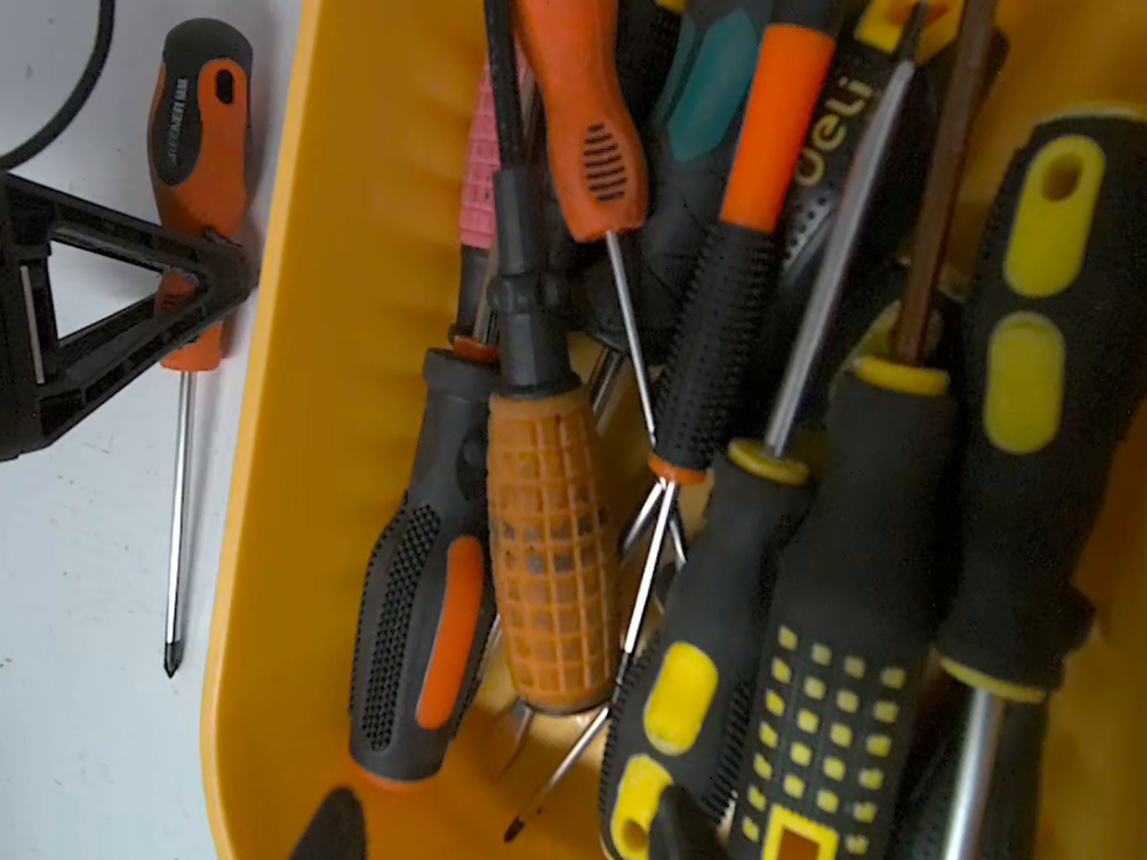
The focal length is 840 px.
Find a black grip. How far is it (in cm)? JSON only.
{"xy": [411, 704], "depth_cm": 18.6}
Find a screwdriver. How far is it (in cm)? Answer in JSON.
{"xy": [205, 52], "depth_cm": 24.2}
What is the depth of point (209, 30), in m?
0.24
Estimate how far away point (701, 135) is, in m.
0.17
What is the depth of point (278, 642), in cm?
18.3
